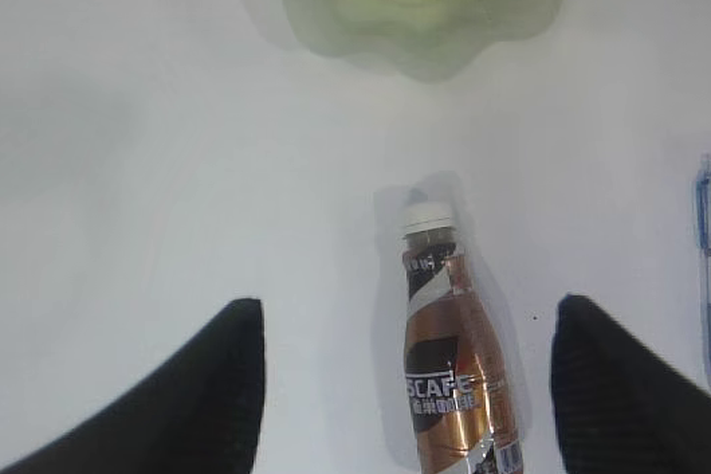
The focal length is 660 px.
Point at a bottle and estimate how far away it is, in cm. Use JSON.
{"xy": [459, 400], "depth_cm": 35.7}
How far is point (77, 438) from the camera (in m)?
0.075
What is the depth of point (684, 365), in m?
0.419
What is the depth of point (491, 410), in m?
0.360
